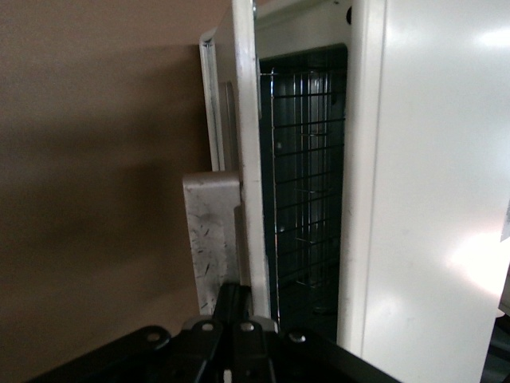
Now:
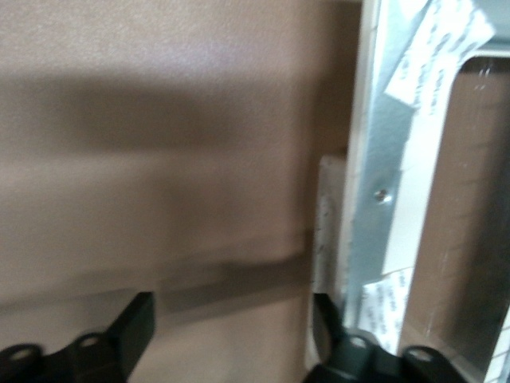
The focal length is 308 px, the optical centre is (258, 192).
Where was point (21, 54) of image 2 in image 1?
out of view
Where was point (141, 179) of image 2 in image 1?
out of view
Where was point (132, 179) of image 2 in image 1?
out of view
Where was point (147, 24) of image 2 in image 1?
out of view
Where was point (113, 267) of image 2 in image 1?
out of view
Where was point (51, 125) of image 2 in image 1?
out of view
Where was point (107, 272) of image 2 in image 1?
out of view
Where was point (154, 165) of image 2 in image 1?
out of view
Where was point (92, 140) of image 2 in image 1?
out of view
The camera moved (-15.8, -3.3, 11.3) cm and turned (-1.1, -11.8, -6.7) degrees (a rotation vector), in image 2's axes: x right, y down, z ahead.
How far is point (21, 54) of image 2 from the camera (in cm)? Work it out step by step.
Same point in image 1: out of view, so can't triangulate
Depth ≈ 11.0 cm
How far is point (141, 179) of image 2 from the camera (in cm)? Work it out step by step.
Same point in image 1: out of view, so can't triangulate
Depth ≈ 13.6 cm
